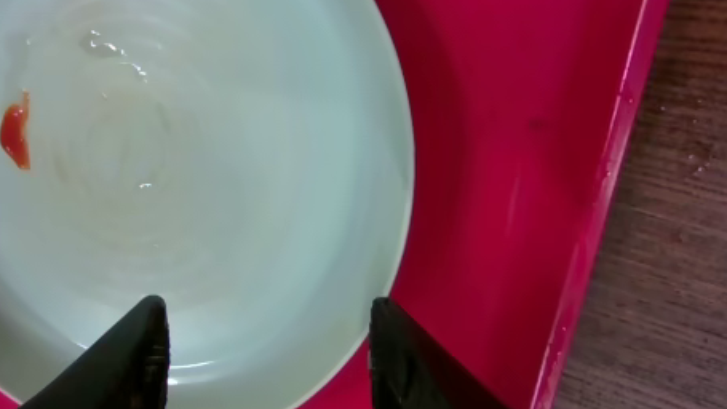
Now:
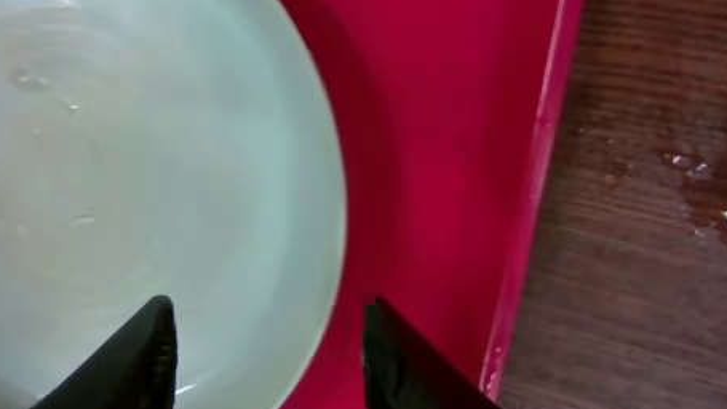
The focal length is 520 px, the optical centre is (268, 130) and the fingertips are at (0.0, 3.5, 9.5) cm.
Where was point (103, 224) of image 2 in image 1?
[163, 190]
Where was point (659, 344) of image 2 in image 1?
out of view
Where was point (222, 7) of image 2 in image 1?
out of view
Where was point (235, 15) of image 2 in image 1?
out of view
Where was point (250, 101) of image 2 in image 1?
[319, 72]
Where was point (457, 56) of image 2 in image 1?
[535, 30]
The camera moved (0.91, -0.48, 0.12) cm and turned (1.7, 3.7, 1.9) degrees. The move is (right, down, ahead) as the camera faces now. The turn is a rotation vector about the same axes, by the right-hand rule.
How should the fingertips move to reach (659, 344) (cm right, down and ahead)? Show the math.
In image 1: out of view, so can't triangulate
Estimated depth ≈ 13.9 cm
Right of the camera ≈ 10.6 cm
Down from the camera ≈ 5.8 cm
Offset = (right, down, depth) − fingertips = (10.6, 5.8, 13.9) − (0.0, 3.5, 9.5) = (10.6, 2.3, 4.4) cm
Between the fingers? no
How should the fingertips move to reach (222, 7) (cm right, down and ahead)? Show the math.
In image 1: out of view, so can't triangulate
Estimated depth ≈ 14.6 cm
Right of the camera = (x − centre x) × depth / focal length = (222 − 268) × 14.6 / 520 = -1.3 cm
Down from the camera = (y − centre y) × depth / focal length = (7 − 130) × 14.6 / 520 = -3.5 cm
Offset = (right, down, depth) − fingertips = (-1.3, -3.5, 14.6) − (0.0, 3.5, 9.5) = (-1.3, -7.0, 5.1) cm
Between the fingers? no
